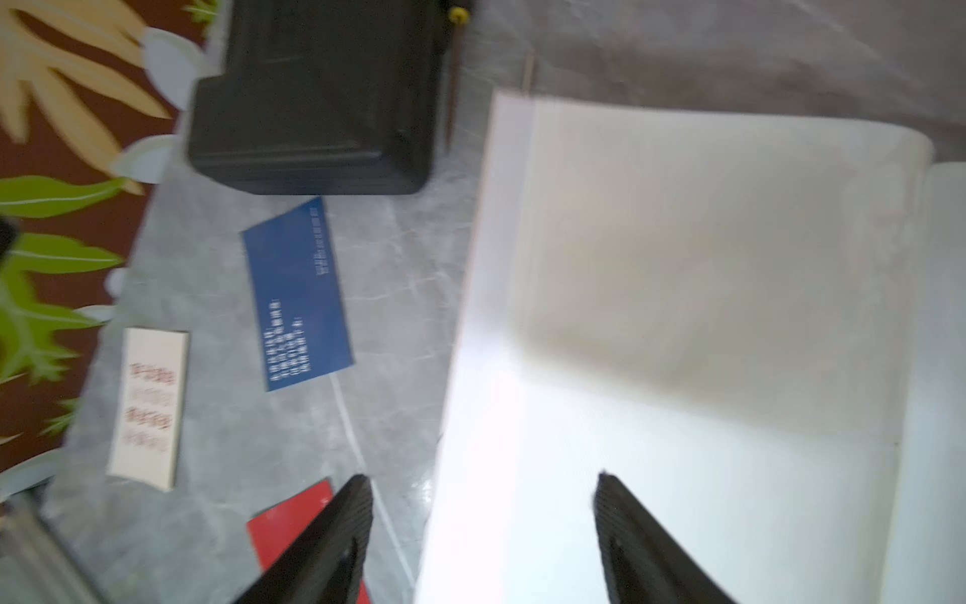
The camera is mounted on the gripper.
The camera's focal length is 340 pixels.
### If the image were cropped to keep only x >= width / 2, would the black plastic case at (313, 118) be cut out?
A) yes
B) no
A

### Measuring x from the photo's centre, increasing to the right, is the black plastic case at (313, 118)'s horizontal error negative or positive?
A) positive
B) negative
B

